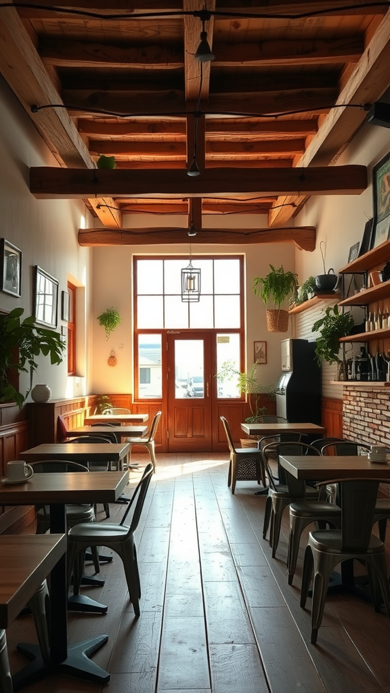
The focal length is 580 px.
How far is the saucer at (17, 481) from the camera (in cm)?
313.4
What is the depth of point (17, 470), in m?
3.16
